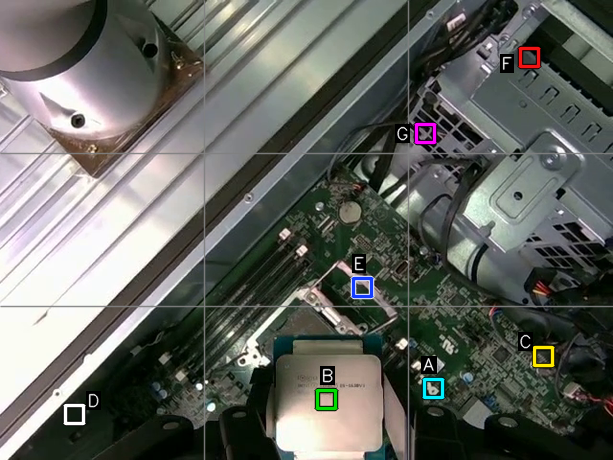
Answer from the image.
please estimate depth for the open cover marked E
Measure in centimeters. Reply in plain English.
Around 33.5 cm.
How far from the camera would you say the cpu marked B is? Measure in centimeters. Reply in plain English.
Approximately 14.8 cm.
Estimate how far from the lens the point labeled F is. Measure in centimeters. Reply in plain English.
Roughly 26.5 cm.
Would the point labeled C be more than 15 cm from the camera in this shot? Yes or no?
Yes.
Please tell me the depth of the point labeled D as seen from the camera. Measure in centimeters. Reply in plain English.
About 25.8 cm.
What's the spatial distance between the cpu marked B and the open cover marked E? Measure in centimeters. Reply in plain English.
Around 19.3 cm.
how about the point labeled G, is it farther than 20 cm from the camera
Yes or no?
Yes.
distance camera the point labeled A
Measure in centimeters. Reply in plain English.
Close to 32.6 cm.
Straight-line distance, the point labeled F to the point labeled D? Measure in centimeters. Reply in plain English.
I'd say 40.3 cm.
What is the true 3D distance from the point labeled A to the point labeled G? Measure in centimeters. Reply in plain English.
Close to 22.1 cm.
